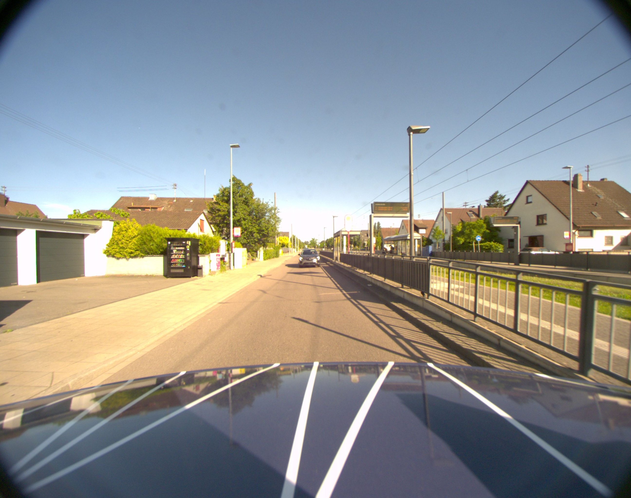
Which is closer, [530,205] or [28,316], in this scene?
[28,316]

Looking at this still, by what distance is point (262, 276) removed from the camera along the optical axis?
13851 mm

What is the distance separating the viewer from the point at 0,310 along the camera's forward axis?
5598 millimetres

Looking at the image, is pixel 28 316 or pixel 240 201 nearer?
pixel 28 316

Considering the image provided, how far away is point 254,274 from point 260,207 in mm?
12046

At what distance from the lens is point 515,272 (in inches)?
473

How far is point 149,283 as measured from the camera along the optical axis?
9.93 m

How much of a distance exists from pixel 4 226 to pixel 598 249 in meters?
44.5

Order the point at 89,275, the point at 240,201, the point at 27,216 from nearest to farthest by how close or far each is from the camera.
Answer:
the point at 89,275
the point at 240,201
the point at 27,216

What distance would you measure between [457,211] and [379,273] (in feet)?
152

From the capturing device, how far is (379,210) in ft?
31.9

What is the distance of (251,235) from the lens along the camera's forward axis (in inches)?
1006

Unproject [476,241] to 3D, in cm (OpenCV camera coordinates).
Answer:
(1959, -126, 2727)

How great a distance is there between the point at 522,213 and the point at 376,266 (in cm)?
3273

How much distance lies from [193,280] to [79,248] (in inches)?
218

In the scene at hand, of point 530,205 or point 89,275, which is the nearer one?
point 89,275

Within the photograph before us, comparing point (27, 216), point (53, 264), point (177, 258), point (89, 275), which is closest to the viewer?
point (53, 264)

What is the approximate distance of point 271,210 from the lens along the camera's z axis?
2483 centimetres

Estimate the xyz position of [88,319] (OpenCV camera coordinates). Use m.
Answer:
(-5.27, 1.57, 5.12)

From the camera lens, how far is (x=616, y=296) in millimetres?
6693

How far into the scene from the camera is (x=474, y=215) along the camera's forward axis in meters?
45.0

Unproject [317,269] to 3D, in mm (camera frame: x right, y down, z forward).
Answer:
(77, 1447, 17462)

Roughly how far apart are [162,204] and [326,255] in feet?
95.0
